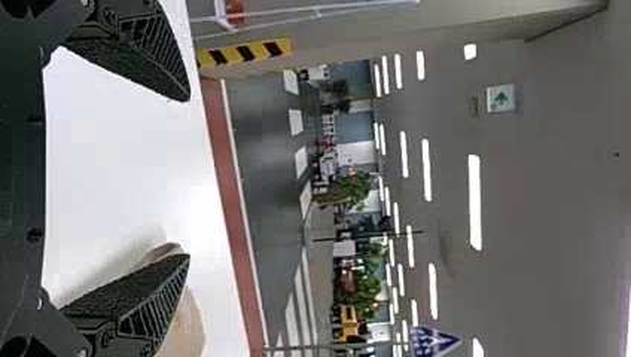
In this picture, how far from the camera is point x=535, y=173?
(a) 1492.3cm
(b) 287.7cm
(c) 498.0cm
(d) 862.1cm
(b)
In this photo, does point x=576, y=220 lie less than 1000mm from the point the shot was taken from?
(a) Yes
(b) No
(b)
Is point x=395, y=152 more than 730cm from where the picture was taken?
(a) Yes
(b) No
(a)
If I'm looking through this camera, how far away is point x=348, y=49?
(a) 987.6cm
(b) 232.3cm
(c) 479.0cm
(b)
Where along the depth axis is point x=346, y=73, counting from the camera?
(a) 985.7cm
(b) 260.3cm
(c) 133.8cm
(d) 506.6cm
(a)
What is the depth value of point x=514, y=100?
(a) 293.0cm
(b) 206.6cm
(a)
